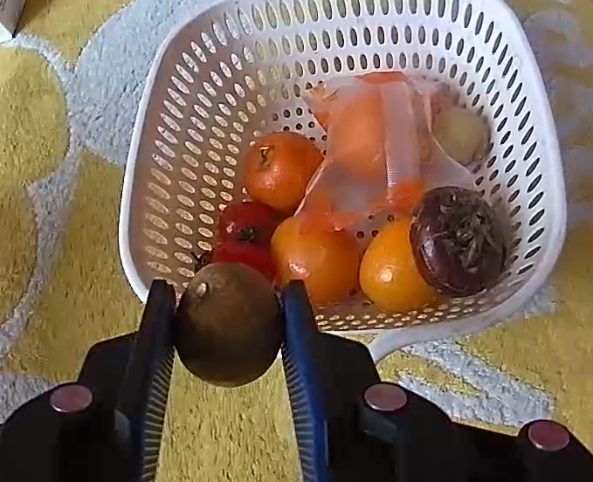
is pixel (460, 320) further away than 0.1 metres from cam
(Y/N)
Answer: Y
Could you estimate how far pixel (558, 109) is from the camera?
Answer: approx. 0.258 metres
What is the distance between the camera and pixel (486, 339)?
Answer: approx. 0.226 metres
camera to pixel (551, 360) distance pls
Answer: approx. 0.216 metres
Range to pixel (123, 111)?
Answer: approx. 0.312 metres
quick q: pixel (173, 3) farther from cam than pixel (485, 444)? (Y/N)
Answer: Y
